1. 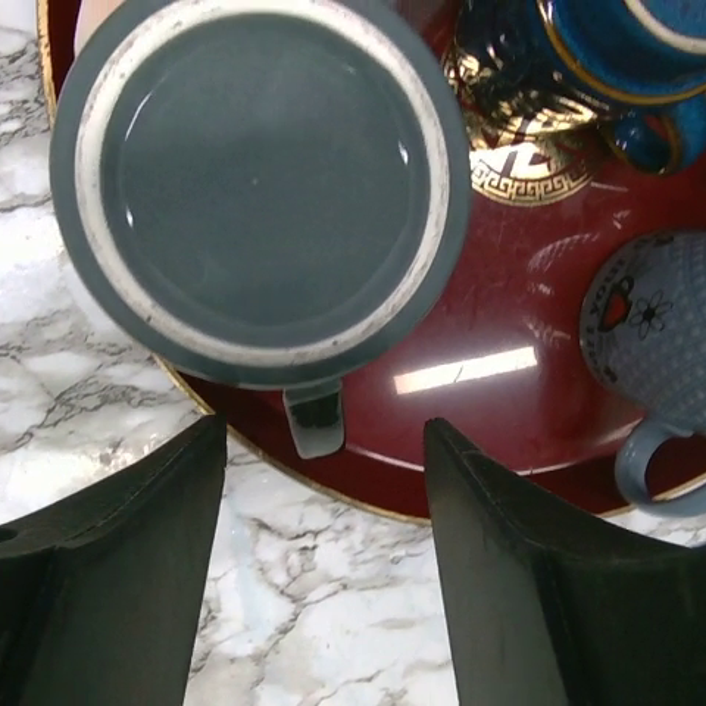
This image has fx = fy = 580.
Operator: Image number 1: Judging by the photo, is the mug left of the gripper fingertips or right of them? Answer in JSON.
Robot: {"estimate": "right"}
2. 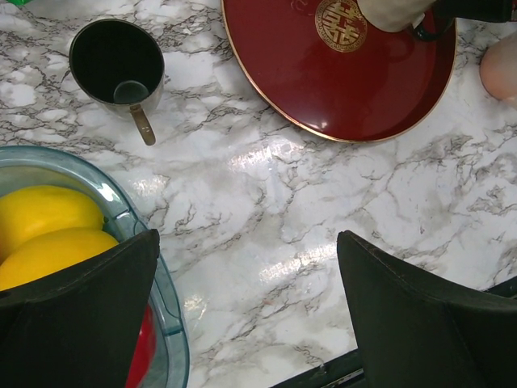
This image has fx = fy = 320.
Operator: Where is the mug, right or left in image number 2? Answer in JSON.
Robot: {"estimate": "left"}
